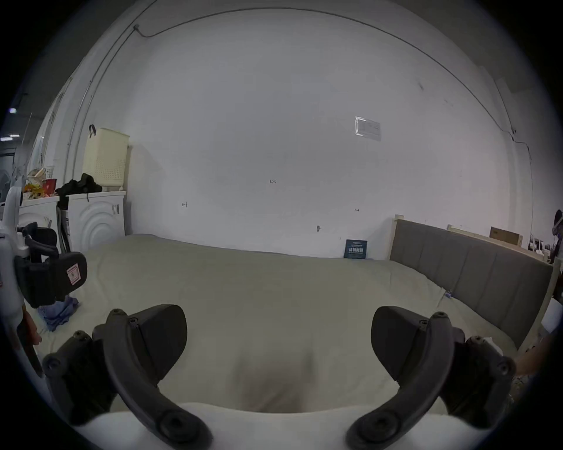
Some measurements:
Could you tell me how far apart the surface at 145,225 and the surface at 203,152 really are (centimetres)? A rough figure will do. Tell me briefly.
Straight-line distance, the surface at 145,225 to the surface at 203,152: 80 centimetres.
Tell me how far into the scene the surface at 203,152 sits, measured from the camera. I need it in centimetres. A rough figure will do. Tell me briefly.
Measured from the camera, the surface at 203,152 is 104 centimetres away.
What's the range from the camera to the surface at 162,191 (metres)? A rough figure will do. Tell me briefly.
Relative to the camera, the surface at 162,191 sits at a depth of 1.08 metres.
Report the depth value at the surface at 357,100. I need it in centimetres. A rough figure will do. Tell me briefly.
From the lens, the surface at 357,100 is about 96 centimetres away.
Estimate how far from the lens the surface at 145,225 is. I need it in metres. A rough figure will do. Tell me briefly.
Along the camera's viewing axis, the surface at 145,225 is 1.11 metres out.
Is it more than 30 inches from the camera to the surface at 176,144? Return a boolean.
true
